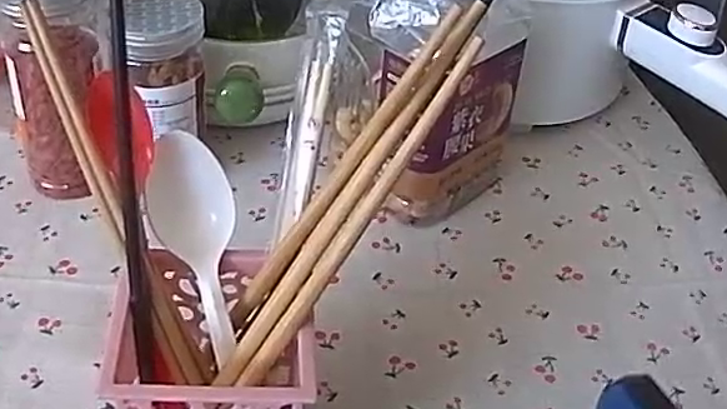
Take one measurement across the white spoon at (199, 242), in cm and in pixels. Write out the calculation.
Physical size ≈ 9.3 cm
Endpoints: (172, 131), (229, 359)
Apparent size = √((229 − 172)² + (359 − 131)²) = 235 px
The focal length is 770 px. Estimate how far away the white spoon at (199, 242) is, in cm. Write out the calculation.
Distance = focal length × physical size / apparent size = 770 × 9.3 / 235 = 30.5 cm
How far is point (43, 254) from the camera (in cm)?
44.1
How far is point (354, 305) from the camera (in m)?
0.42
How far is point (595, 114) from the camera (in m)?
0.54
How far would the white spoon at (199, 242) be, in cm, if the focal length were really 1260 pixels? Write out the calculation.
Distance = focal length × physical size / apparent size = 1260 × 9.3 / 235 = 49.9 cm
